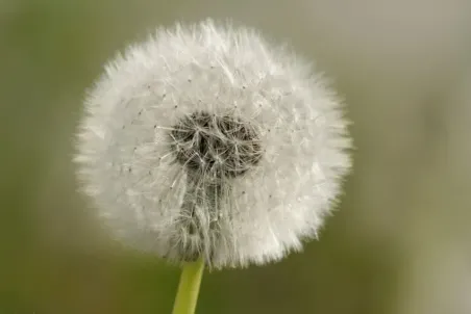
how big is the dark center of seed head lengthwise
Estimated 1.5 centimeters.
